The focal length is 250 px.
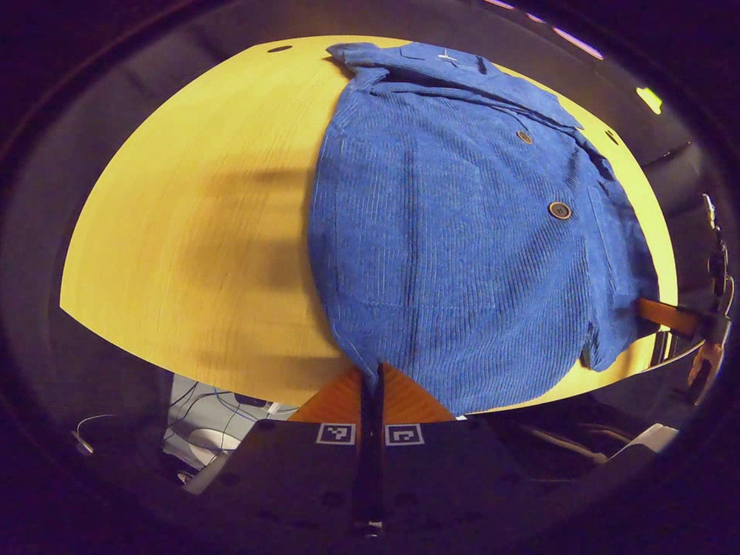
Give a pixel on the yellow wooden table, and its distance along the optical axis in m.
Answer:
(201, 231), 0.158 m

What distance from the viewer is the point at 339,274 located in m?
0.152

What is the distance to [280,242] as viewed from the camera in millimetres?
158

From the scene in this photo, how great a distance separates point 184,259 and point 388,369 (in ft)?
0.574

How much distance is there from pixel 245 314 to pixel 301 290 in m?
0.044

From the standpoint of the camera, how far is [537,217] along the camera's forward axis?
163 mm

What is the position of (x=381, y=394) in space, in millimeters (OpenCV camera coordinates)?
(5, 62, 104)

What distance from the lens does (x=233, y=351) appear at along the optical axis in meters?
0.143

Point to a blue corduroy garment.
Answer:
(463, 231)

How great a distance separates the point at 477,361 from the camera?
140 mm

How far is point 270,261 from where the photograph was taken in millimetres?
155

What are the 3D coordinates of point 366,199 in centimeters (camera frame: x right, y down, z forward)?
(-0.2, -6.2, 16.4)

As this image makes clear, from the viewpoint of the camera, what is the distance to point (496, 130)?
187 mm

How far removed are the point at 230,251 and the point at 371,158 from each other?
131 millimetres

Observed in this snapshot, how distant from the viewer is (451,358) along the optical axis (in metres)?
0.138

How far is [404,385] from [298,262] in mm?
106
